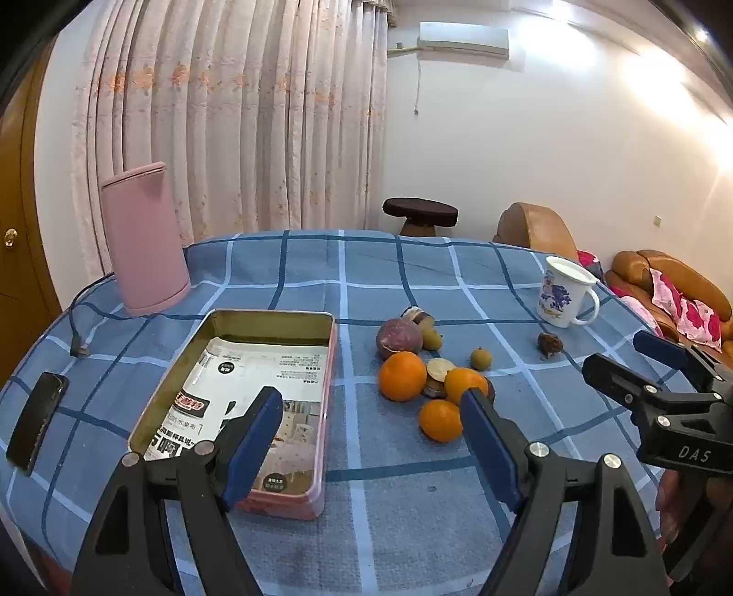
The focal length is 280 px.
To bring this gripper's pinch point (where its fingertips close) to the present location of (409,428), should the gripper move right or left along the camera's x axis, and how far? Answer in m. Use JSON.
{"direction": "right", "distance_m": 0.036}

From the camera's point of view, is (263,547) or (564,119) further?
(564,119)

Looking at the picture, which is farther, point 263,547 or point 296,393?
point 296,393

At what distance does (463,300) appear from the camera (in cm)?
44.3

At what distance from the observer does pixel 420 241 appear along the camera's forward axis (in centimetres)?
52.3

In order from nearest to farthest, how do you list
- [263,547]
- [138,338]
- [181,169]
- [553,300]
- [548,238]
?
[263,547], [138,338], [553,300], [181,169], [548,238]

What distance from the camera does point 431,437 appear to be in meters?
0.220

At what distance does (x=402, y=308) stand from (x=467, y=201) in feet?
7.925

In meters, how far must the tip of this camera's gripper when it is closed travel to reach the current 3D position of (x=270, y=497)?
0.095

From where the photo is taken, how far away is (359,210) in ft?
7.612

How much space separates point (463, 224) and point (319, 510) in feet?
8.935

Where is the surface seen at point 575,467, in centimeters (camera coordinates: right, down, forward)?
(6.4, 4.7, 6.1)

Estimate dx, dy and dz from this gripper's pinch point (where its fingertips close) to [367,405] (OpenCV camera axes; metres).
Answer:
(-0.002, 0.049, 0.124)

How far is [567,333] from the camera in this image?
38.5cm

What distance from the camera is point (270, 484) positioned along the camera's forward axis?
17.8 centimetres

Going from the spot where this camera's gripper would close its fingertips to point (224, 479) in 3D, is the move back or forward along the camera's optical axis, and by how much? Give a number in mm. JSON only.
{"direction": "back", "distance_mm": 68}

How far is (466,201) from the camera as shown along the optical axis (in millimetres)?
2395

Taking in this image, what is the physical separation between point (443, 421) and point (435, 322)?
19.0cm

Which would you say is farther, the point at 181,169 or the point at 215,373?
the point at 181,169

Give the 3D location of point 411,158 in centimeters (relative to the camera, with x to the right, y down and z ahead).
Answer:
(40.0, -148.7, 235.0)

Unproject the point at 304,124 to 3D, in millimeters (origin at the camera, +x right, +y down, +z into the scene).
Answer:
(-383, -1142, 1366)

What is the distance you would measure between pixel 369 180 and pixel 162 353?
93.34 inches

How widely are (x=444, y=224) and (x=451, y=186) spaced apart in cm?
59.9

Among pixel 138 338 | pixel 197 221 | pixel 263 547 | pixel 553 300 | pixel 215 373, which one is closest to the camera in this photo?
pixel 263 547

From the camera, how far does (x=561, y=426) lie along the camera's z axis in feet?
0.749

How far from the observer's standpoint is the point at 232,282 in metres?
0.451

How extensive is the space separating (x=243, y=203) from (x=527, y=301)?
4.305 feet
